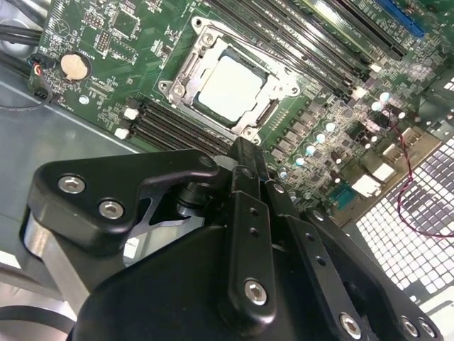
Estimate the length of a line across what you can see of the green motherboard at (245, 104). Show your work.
Physical span ≈ 31.9 cm
Opposite edges: (57, 104), (419, 104)
Span in the image = 419 - 57 = 362 px
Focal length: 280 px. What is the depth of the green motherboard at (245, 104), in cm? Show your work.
Distance = focal length * physical span / span in the image = 280 * 31.9 / 362 = 24.7 cm
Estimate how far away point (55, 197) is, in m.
0.07
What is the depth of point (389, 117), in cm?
23.9
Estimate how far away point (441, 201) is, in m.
0.21
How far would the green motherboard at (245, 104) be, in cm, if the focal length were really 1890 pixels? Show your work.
Distance = focal length * physical span / span in the image = 1890 * 31.9 / 362 = 166.5 cm
